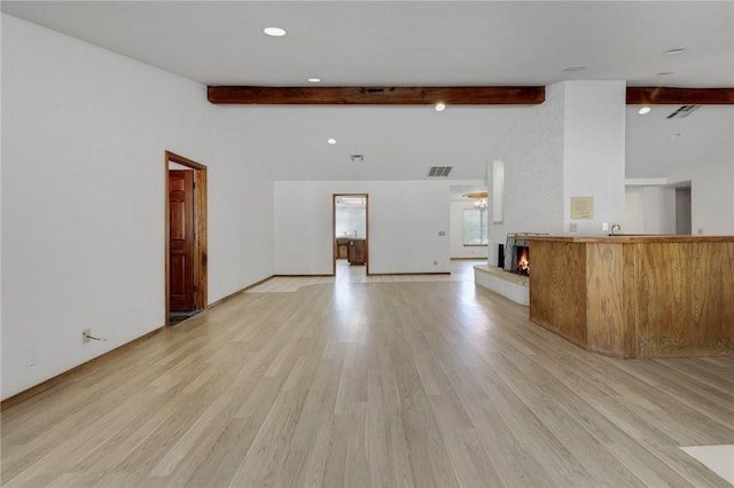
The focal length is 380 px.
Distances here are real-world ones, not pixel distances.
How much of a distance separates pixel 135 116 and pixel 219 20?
4.52 feet

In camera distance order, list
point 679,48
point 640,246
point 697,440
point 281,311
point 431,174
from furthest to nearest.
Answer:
1. point 431,174
2. point 281,311
3. point 679,48
4. point 640,246
5. point 697,440

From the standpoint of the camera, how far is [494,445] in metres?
1.93

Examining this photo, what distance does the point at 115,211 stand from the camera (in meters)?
3.53

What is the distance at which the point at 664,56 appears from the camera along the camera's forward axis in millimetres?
4176

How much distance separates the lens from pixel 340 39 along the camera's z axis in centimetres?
365

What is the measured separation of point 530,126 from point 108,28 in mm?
5521

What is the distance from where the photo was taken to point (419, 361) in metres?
3.19

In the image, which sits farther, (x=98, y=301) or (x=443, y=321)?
(x=443, y=321)

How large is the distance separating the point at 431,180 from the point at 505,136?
254 cm

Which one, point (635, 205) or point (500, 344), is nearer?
point (500, 344)

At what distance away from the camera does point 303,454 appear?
1.88 m

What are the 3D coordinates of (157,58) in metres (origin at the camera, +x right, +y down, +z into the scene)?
(-2.16, -1.91, 3.96)

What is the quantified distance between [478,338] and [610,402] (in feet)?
5.04

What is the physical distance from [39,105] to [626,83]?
21.0 ft

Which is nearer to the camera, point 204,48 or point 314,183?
point 204,48

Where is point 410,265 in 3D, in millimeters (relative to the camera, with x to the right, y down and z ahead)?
(1093, 539, 9750)

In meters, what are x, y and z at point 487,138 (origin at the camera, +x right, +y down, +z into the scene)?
(2.35, -2.06, 7.46)

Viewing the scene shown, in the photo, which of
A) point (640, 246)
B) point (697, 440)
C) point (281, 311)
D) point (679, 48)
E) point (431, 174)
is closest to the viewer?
point (697, 440)

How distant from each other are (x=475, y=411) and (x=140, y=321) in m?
3.36

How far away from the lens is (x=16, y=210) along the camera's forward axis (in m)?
2.58

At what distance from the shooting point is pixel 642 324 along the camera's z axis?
327 centimetres

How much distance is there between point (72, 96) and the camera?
3.08 meters
